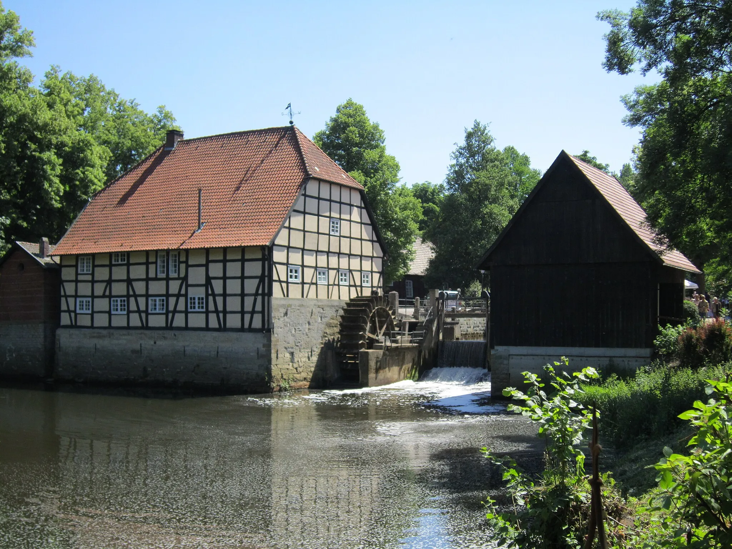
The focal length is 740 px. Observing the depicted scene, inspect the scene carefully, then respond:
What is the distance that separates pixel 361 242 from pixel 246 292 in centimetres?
548

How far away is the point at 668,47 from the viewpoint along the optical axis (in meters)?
14.6

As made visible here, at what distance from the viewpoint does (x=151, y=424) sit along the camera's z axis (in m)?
16.6

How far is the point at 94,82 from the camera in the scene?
39.8m

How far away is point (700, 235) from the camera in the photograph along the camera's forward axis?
15.7 meters

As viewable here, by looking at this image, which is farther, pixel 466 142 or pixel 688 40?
pixel 466 142

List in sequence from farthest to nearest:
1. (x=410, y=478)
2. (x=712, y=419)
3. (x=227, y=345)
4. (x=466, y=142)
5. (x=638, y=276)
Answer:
(x=466, y=142) → (x=227, y=345) → (x=638, y=276) → (x=410, y=478) → (x=712, y=419)

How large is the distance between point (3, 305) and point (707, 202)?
24.4 metres

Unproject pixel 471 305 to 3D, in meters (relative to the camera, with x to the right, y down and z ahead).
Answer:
(4.59, 1.35, 32.19)

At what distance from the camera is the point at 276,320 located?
72.1 feet

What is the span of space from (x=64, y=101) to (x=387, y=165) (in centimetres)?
1432

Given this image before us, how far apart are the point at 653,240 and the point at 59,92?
1024 inches

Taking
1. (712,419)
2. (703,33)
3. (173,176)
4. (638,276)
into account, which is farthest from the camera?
(173,176)

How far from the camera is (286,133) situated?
25.9 meters

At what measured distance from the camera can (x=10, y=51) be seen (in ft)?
98.4

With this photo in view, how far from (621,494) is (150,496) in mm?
6184

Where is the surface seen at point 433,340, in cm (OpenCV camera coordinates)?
(246, 240, 2686)

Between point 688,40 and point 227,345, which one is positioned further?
point 227,345

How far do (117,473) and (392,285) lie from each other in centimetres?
3553

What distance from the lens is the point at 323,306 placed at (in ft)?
78.7

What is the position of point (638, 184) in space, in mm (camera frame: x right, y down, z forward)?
(5824, -1916, 15797)

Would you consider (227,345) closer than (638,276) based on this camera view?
No

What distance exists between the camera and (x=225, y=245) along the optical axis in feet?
72.6
